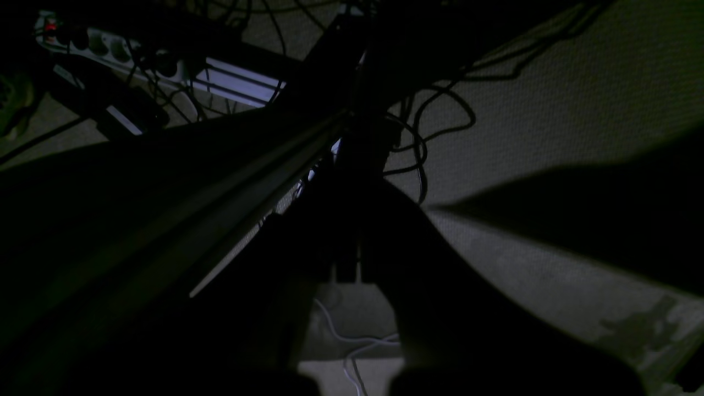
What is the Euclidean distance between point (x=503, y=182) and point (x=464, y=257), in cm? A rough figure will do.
19
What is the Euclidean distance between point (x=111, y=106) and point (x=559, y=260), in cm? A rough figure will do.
98
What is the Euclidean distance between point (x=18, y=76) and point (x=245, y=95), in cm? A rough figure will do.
48
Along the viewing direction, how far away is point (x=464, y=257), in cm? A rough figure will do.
67
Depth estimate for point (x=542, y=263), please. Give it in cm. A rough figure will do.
65
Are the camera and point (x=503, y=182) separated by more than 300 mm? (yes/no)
yes
